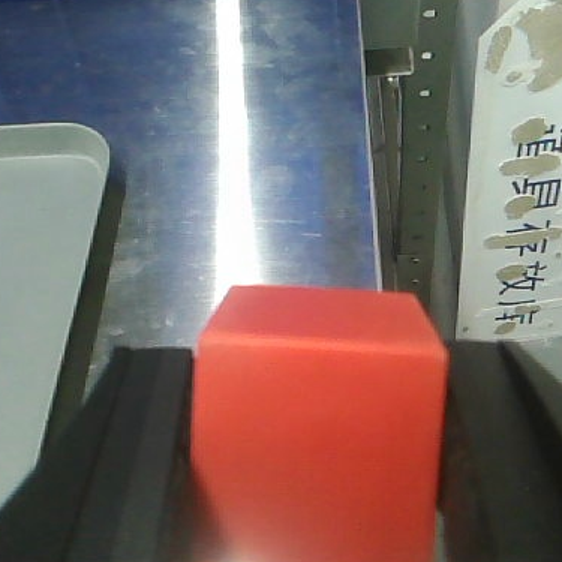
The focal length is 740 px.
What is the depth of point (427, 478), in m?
0.094
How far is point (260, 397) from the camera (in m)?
0.092
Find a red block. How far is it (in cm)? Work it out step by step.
Pixel: (321, 382)
Edge pixels: (192, 428), (439, 439)
Span in pixels = sqrt((439 - 192)^2 + (439 - 428)^2) = 247 px
Physical span: about 3.1 cm
Depth = focal length * physical span / span in pixels = 740 * 3.1 / 247 = 9.3 cm
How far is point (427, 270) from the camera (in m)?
1.055
